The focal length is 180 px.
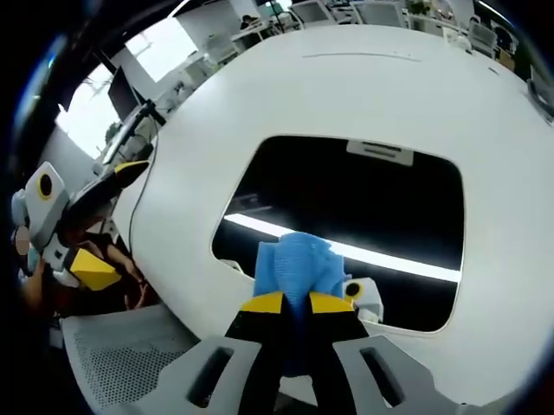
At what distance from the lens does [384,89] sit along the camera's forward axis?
0.20 meters

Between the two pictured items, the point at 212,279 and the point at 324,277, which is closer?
the point at 324,277

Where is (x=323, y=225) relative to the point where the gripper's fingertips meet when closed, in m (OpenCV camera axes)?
(0.017, -0.044, 0.018)

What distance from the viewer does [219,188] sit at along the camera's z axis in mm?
213

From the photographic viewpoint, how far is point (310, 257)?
0.386ft

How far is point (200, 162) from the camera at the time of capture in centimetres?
25.7

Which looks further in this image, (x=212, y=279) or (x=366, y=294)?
(x=212, y=279)

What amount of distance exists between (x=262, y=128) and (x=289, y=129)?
45mm

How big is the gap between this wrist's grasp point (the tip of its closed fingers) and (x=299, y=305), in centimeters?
3.0

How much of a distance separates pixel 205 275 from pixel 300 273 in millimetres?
114

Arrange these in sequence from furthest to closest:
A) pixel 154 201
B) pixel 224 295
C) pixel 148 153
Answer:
pixel 148 153 → pixel 154 201 → pixel 224 295

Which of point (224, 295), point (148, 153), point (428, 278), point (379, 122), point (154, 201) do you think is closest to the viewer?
point (428, 278)

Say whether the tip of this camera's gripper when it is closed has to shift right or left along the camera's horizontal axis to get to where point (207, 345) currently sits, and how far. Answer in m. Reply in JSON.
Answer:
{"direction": "left", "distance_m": 0.042}

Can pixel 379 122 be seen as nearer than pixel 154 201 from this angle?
Yes

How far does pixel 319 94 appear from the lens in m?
0.23

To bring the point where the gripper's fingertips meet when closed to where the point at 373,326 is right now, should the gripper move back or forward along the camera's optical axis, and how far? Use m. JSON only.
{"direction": "back", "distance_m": 0.026}

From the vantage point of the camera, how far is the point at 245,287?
15.0 cm

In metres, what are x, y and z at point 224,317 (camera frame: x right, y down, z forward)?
(-0.059, 0.099, 0.143)

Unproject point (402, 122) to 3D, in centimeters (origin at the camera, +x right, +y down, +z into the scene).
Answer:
(13.5, -10.6, 16.6)

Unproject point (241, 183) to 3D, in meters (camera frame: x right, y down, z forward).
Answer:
(-0.051, -0.031, 0.197)

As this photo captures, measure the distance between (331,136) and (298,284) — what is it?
161mm

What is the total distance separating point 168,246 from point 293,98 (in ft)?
0.95

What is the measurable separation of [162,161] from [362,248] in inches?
16.66

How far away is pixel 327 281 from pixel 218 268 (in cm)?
11.0

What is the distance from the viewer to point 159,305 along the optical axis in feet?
0.55

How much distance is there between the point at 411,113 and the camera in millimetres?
167

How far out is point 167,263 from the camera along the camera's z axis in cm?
19.5
